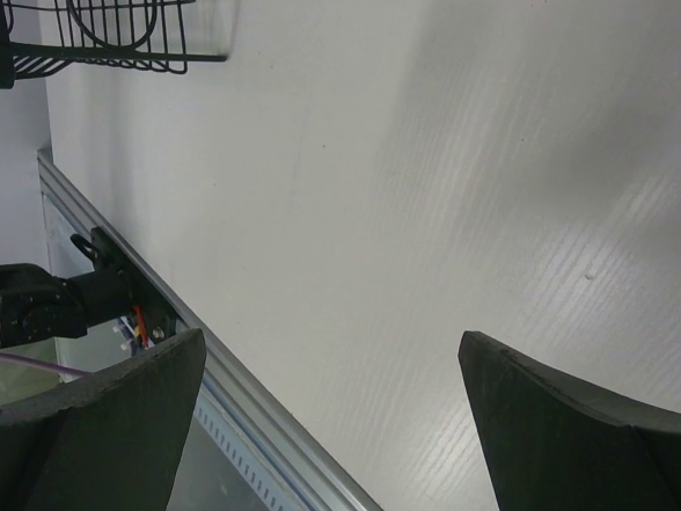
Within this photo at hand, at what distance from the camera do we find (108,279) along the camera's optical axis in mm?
512

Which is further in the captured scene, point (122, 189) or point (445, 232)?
point (122, 189)

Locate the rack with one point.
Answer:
(87, 31)

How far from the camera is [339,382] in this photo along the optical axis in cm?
32.8

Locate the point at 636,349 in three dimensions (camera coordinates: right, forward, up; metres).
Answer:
(0.125, 0.190, -0.040)

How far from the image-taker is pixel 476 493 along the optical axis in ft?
0.885

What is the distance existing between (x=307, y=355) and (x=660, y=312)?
0.760ft

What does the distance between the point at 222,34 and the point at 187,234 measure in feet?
0.602

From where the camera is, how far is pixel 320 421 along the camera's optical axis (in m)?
0.357

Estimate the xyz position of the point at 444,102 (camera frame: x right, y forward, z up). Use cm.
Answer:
(5.0, 22.0, 7.4)

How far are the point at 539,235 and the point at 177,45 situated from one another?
307mm

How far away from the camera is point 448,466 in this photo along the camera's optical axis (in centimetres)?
27.9

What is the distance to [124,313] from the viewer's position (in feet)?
1.735

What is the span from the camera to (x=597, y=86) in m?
0.176

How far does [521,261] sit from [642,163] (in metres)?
0.063

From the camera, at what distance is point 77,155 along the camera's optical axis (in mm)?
570

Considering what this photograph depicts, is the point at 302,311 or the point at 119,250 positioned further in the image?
the point at 119,250

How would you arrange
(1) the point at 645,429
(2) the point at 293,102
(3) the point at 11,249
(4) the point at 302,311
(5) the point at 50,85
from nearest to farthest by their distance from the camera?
(1) the point at 645,429, (2) the point at 293,102, (4) the point at 302,311, (5) the point at 50,85, (3) the point at 11,249
